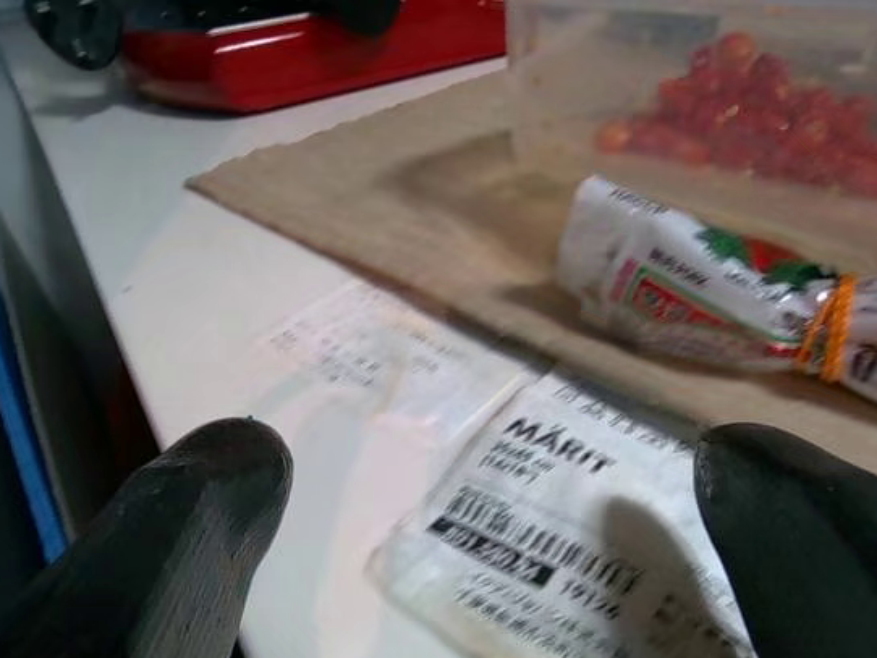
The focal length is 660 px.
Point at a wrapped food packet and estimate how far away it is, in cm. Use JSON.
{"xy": [749, 316], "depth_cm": 13.7}
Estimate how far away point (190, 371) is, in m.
0.18
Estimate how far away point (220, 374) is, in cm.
17.7
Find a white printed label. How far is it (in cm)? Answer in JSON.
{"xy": [589, 552], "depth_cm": 12.2}
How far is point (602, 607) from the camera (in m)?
0.11
